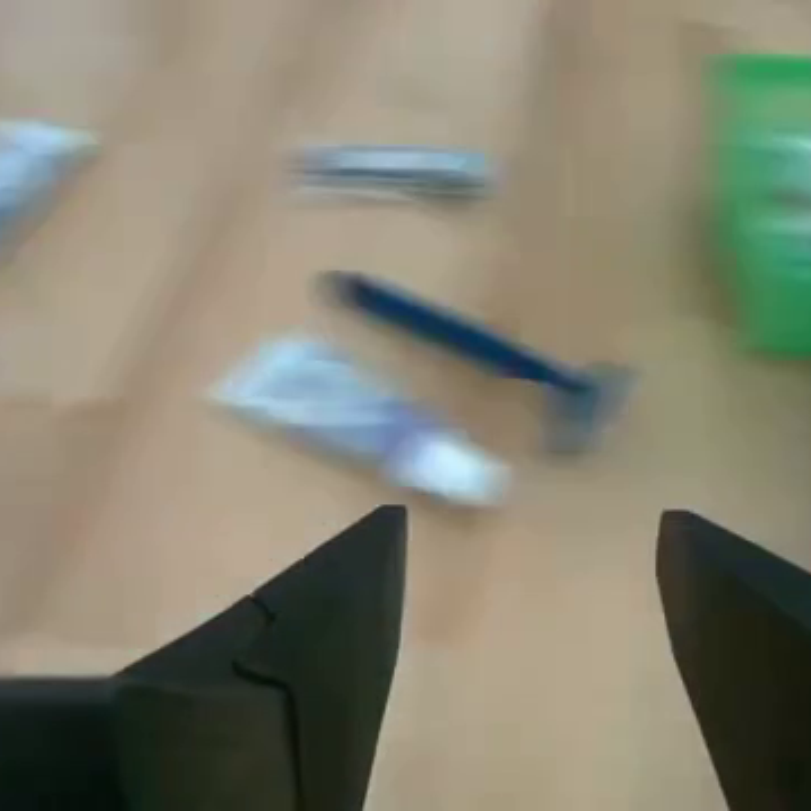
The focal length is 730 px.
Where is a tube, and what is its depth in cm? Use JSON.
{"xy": [354, 422], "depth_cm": 23.5}
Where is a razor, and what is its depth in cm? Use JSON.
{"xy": [474, 350], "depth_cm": 25.5}
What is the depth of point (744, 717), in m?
0.079
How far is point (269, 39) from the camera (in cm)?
36.6
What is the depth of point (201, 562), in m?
0.226
